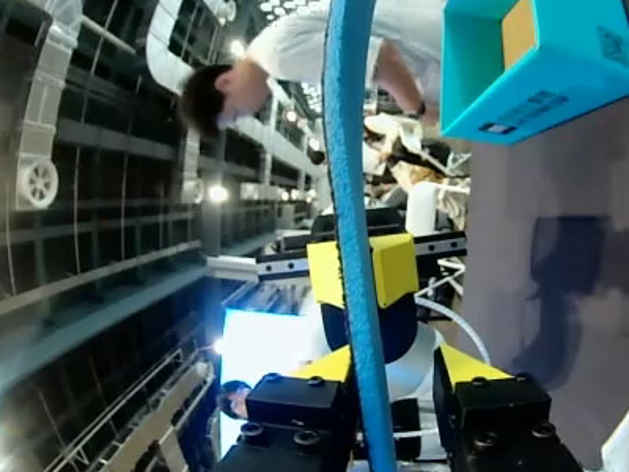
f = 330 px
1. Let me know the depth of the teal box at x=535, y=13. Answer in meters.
0.198 m
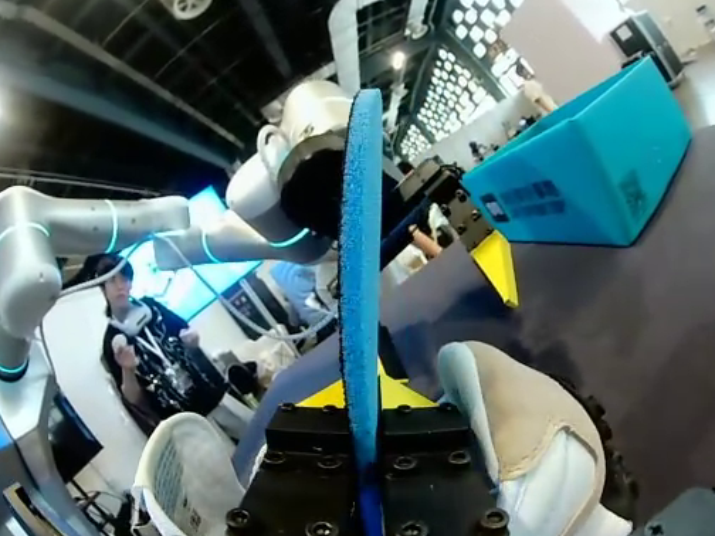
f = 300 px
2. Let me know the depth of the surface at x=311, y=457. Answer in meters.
0.070 m
